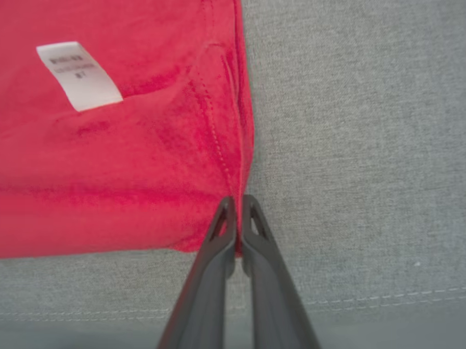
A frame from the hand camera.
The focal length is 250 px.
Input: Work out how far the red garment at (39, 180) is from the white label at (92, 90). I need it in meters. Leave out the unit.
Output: 0.063
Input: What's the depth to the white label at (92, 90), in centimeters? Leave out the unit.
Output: 12.6
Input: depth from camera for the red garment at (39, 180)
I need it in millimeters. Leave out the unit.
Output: 144
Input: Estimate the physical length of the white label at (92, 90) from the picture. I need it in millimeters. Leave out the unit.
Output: 36
